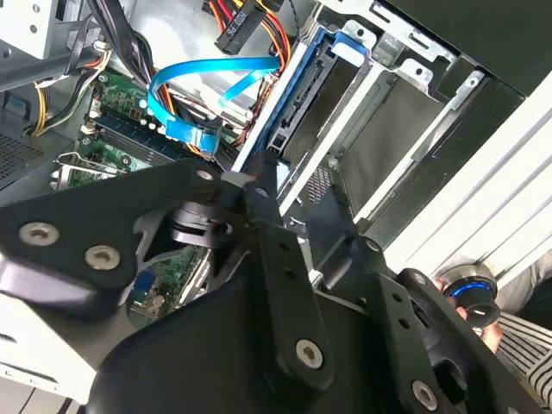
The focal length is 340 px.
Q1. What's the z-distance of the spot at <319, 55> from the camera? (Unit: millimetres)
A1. 176 millimeters

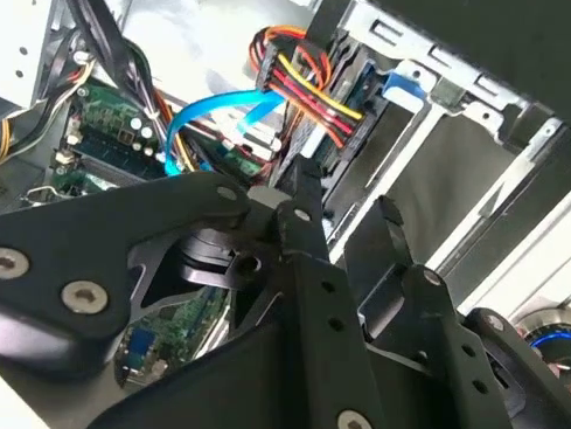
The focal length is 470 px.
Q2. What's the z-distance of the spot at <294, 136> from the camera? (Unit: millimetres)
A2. 267 millimeters

